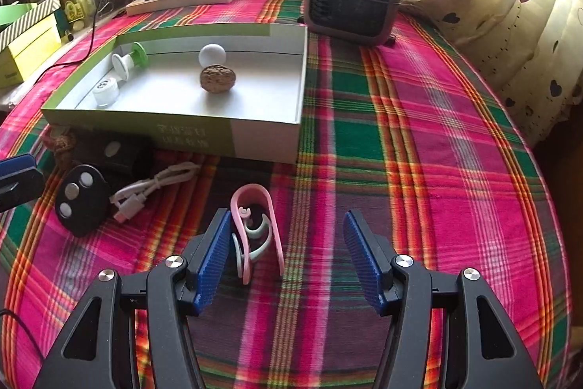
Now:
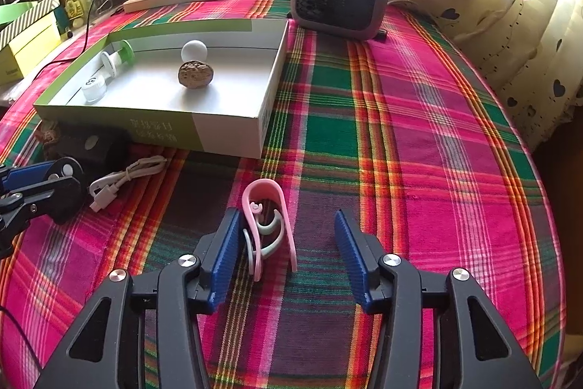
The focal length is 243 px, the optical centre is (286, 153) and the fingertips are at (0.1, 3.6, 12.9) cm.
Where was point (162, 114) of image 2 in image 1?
[186, 119]
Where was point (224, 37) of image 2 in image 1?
[241, 41]
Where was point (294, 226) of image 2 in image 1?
[334, 227]
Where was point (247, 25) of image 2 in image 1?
[265, 30]
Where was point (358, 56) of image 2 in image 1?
[372, 62]
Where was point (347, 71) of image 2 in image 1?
[363, 77]
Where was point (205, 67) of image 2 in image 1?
[229, 72]
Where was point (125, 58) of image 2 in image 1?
[137, 61]
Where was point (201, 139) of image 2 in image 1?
[235, 144]
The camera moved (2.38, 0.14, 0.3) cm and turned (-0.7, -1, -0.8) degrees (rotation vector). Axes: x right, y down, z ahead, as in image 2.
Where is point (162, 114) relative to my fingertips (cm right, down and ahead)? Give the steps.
In image 1: (186, 119)
Lens distortion: too large to triangulate
Estimated depth ≈ 12.5 cm
Right of the camera ≈ -7.1 cm
Down from the camera ≈ -2.2 cm
From the fingertips = (right, down, depth) − fingertips = (-7.1, -2.2, 12.5) − (0.1, 3.6, 12.9) = (-7.2, -5.8, -0.4) cm
Between the fingers? no
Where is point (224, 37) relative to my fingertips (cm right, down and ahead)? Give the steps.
In image 1: (241, 41)
Lens distortion: too large to triangulate
Estimated depth ≈ 22.8 cm
Right of the camera ≈ -6.4 cm
Down from the camera ≈ -12.0 cm
From the fingertips = (right, down, depth) − fingertips = (-6.4, -12.0, 22.8) − (0.1, 3.6, 12.9) = (-6.5, -15.6, 9.9) cm
Between the fingers? no
